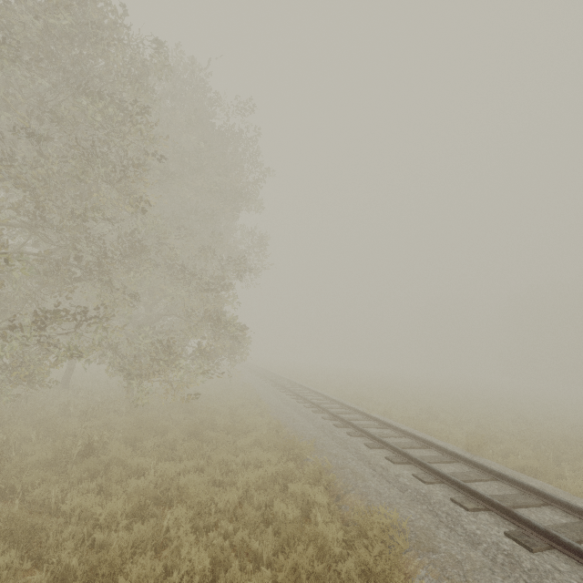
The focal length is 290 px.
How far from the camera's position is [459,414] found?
57.5 feet

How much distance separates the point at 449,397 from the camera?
924 inches

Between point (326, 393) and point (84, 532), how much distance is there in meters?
17.2

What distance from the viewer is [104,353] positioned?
1045 centimetres

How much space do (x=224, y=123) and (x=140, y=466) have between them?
13544 mm

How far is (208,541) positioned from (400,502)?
364 cm

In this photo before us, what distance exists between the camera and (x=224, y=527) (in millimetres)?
4918

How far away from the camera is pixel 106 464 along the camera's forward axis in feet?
21.8

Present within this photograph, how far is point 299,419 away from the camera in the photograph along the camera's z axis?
11797mm

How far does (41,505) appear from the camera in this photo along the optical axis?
5238 millimetres

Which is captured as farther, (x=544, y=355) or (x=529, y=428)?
(x=544, y=355)

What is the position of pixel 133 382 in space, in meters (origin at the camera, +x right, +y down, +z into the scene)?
(-5.07, 2.91, 9.36)

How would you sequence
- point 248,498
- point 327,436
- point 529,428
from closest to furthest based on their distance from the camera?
1. point 248,498
2. point 327,436
3. point 529,428

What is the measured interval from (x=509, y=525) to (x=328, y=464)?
367 centimetres

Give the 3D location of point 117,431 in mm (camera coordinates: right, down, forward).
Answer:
(-5432, 4377, 9125)

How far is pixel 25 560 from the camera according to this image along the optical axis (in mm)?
3691

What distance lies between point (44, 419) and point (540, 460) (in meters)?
15.6

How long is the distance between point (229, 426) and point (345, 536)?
238 inches

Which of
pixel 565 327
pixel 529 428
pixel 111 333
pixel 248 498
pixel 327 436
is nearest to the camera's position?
pixel 248 498

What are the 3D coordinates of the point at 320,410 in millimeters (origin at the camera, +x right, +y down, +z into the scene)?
(1270, 5263, 12906)

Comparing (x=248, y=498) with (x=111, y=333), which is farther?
(x=111, y=333)
